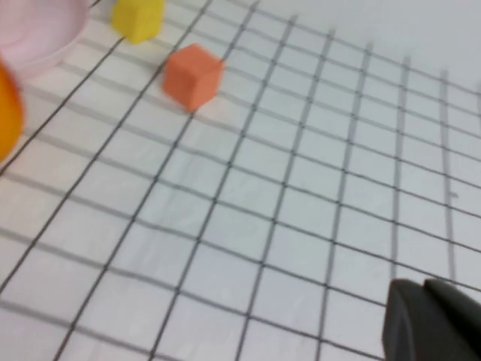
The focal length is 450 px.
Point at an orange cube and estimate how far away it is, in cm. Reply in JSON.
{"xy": [192, 74], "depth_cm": 35.2}
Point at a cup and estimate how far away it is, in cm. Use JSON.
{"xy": [16, 11], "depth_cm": 35.8}
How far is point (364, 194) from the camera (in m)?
0.369
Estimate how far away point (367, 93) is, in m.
0.453
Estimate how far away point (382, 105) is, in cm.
44.7
